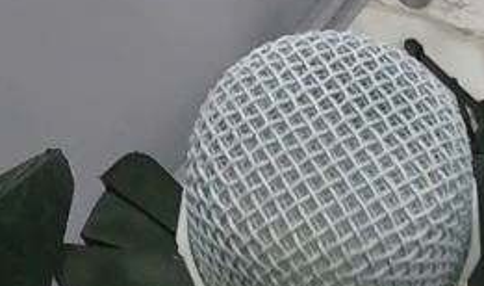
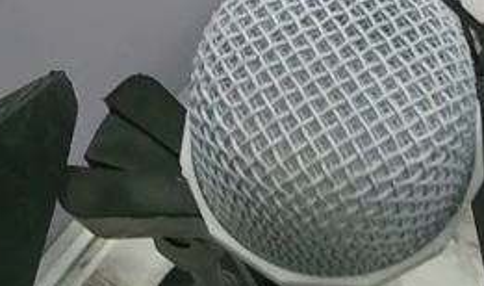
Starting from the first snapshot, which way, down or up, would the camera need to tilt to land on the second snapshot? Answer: down
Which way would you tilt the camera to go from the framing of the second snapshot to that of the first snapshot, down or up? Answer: up
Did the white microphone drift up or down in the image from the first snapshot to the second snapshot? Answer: up
